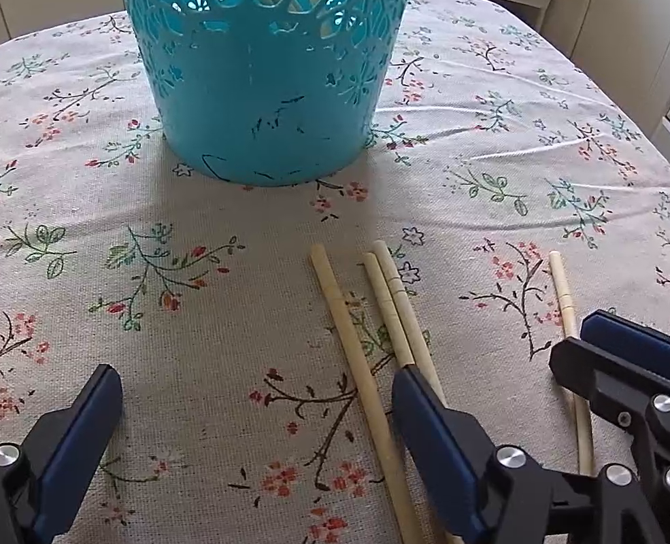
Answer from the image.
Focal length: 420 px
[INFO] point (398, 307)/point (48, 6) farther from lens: Point (48, 6)
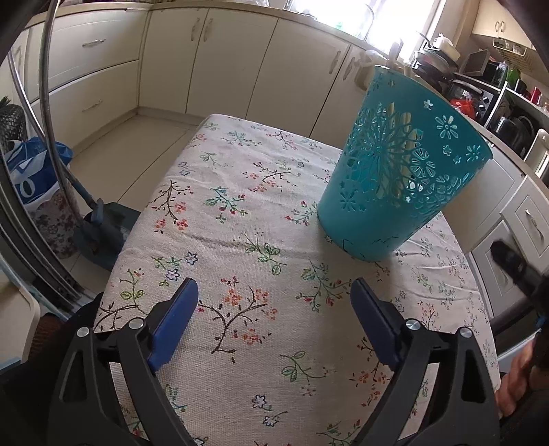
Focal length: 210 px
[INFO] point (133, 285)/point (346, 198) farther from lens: Point (346, 198)
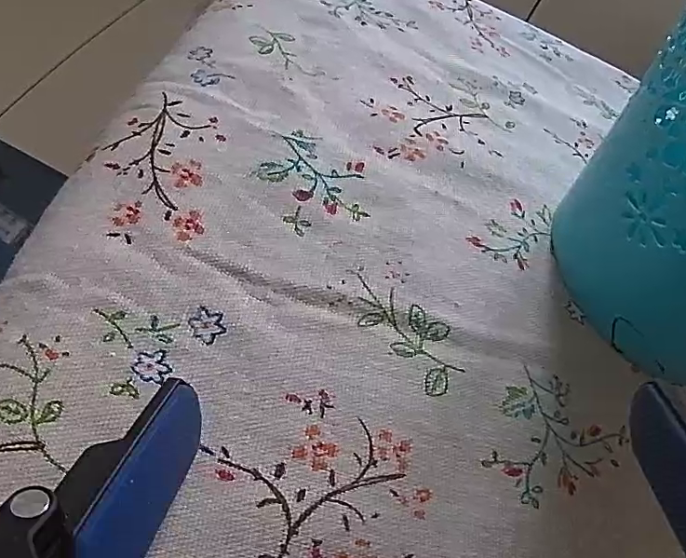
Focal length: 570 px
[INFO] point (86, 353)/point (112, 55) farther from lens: Point (112, 55)
